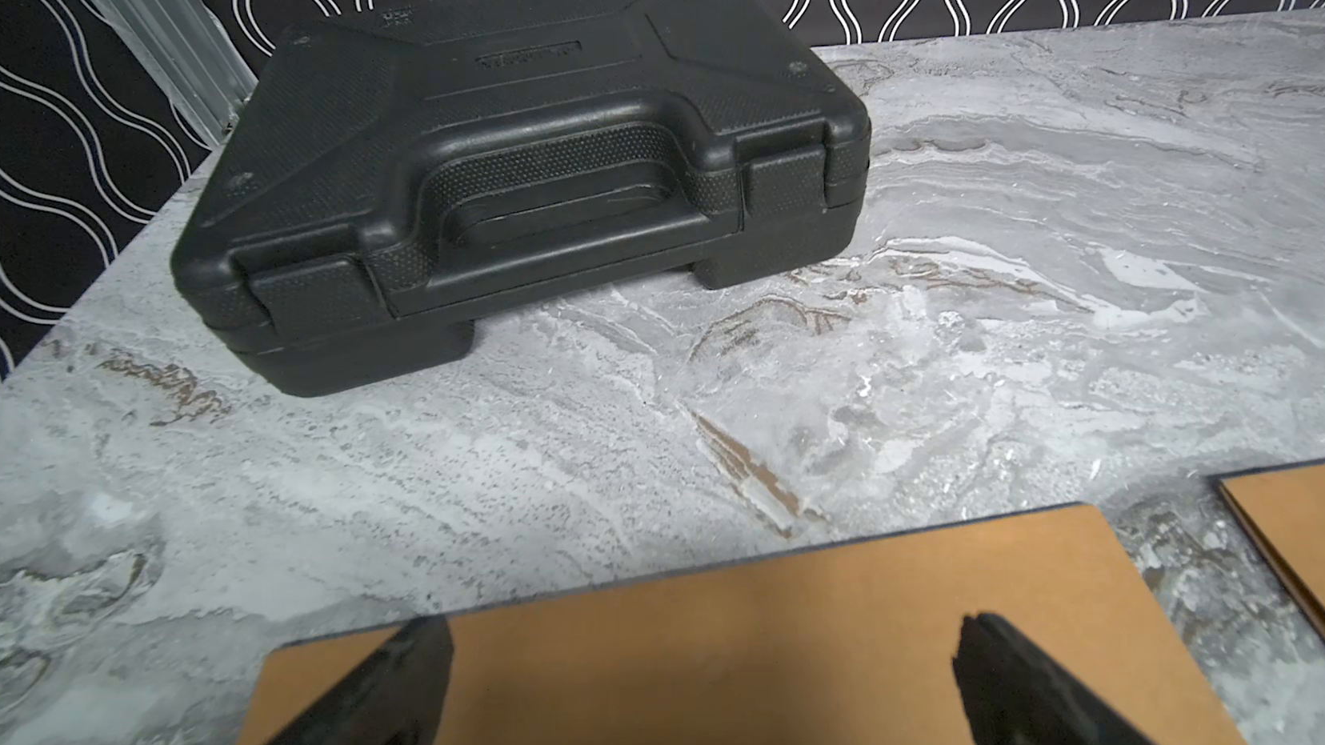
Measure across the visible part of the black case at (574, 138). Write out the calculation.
Physical size: about 21.7 cm
Edges: (176, 246), (830, 70)
Size in the image = sqrt((830 - 176)^2 + (246 - 70)^2) = 677 px
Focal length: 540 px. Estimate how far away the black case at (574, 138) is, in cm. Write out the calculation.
Distance from the camera = focal length * physical size / size in the image = 540 * 21.7 / 677 = 17.3 cm
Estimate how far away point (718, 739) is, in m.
0.129
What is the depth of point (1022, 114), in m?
0.302
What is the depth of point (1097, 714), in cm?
6.9
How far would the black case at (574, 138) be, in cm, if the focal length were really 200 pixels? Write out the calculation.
Distance from the camera = focal length * physical size / size in the image = 200 * 21.7 / 677 = 6.4 cm
